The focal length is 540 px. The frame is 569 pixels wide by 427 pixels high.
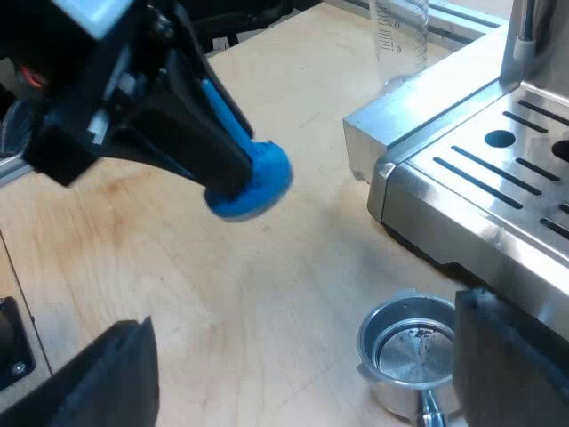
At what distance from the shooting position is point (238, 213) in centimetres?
27.8

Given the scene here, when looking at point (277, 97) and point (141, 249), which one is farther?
point (277, 97)

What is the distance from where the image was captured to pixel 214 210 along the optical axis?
11.23 inches

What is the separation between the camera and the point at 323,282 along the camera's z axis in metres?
0.368

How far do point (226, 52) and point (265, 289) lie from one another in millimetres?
366

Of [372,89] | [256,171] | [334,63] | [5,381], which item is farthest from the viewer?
[334,63]

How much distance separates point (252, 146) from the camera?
0.279 m

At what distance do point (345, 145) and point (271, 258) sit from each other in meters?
0.135

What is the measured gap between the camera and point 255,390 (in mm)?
322

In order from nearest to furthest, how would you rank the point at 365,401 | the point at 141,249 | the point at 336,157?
the point at 365,401, the point at 141,249, the point at 336,157

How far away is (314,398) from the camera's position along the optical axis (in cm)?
31.0

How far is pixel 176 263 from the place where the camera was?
1.342 feet

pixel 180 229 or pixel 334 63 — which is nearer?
pixel 180 229

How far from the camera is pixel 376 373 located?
0.268m

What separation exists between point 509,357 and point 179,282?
0.330m

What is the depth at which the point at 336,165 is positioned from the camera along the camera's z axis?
452mm

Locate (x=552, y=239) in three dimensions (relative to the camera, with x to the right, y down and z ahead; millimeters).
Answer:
(135, 9, 285)

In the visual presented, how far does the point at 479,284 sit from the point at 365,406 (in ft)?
0.349

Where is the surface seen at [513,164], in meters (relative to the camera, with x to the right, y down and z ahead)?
(0.133, -0.036, 0.329)

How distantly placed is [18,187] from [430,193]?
0.398 meters

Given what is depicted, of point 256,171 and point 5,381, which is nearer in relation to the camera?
point 256,171

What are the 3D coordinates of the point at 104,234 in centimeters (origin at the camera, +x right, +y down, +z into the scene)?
(-15.5, 0.9, 45.0)

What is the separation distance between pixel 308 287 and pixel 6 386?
0.208m
